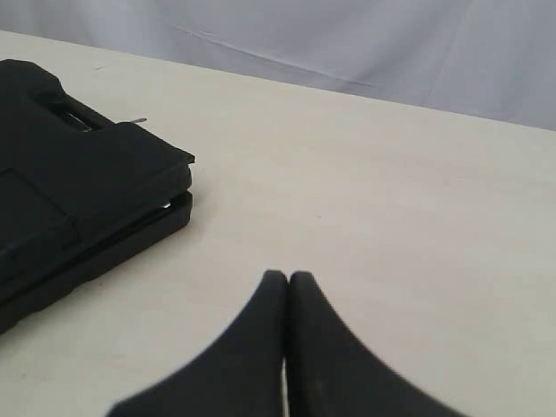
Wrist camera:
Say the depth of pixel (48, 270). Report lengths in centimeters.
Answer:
28.6 centimeters
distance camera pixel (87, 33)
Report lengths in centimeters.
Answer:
90.5 centimeters
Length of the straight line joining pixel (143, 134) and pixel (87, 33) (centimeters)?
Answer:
67.5 centimeters
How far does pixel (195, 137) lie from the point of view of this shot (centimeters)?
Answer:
48.7 centimeters
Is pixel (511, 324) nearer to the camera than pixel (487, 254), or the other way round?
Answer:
pixel (511, 324)
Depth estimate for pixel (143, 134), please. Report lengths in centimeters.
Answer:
36.7 centimeters
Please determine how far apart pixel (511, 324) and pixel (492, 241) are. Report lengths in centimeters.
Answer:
9.3 centimeters
